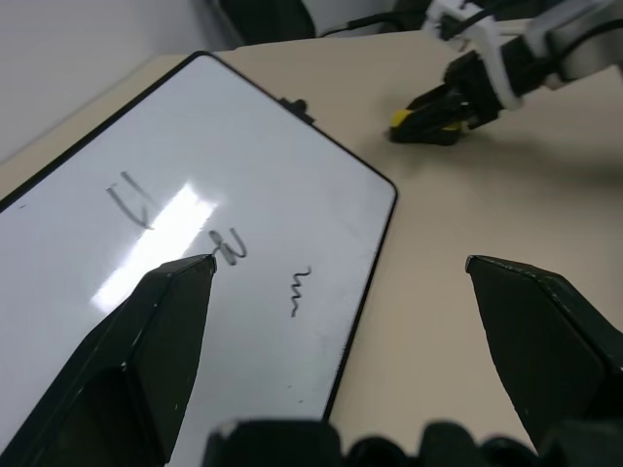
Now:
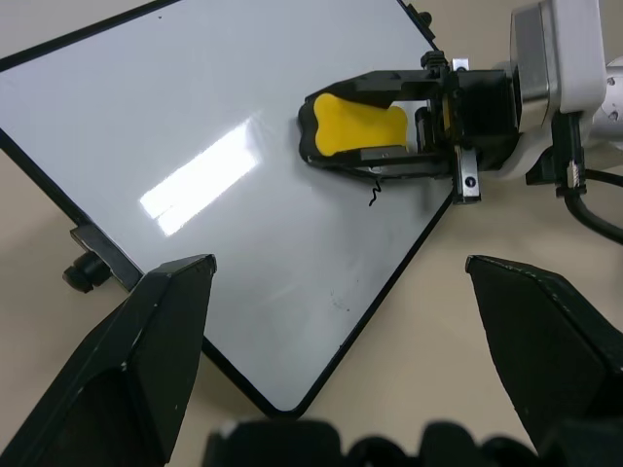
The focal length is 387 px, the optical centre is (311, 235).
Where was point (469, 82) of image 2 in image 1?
moved
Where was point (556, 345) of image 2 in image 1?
on the gripper
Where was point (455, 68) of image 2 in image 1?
moved
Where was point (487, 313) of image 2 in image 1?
on the gripper
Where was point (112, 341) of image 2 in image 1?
on the gripper
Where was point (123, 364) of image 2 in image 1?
on the gripper
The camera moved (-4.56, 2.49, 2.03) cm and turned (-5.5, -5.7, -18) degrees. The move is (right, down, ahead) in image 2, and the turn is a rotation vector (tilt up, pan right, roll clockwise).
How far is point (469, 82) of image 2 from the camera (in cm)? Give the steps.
Same point in image 1: it moved, so can't triangulate
Depth ≈ 18.1 cm
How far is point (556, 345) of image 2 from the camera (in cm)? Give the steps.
Same point in image 1: it moves with the camera, so can't triangulate
Depth ≈ 6.8 cm
